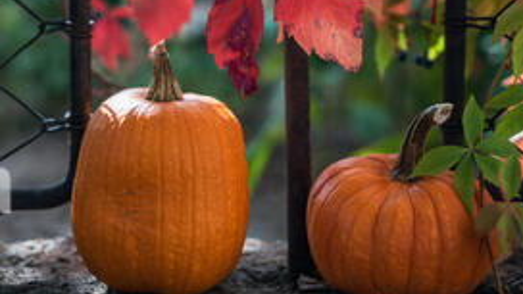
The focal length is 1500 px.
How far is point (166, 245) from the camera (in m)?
1.286
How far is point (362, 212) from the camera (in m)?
1.294
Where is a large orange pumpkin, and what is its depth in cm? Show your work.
Location: (160, 189)
Edge pixels: (158, 293), (162, 45)
Size in pixels = √((162 − 158)² + (293 − 45)²) = 248 px
True size ≈ 21.4 cm
Depth = focal length × true size ÷ size in pixels = 1500 × 21.4 ÷ 248 = 129.4 cm
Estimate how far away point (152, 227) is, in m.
1.286
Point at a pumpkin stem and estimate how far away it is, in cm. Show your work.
Location: (418, 139)
Edge pixels: (395, 177), (441, 104)
Size in pixels = √((441 − 395)² + (177 − 104)²) = 86 px
True size ≈ 7.6 cm
Depth = focal length × true size ÷ size in pixels = 1500 × 7.6 ÷ 86 = 132.6 cm
